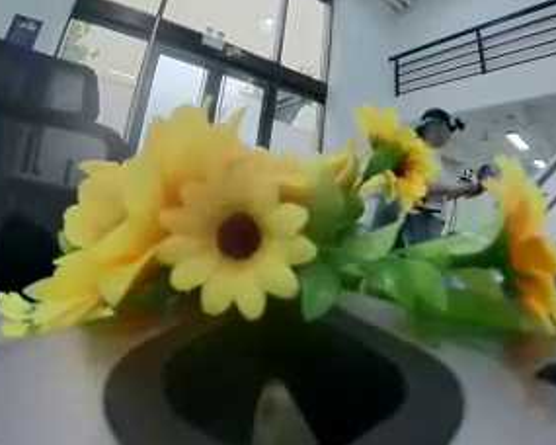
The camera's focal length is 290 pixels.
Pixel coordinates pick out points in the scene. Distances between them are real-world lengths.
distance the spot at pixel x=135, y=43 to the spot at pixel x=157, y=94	65 cm.
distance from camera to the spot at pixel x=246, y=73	340 cm.
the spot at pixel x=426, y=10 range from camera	391 cm.
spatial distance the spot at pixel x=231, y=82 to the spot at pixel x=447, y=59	338 cm.
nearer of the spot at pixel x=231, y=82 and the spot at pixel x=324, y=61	The spot at pixel x=231, y=82.
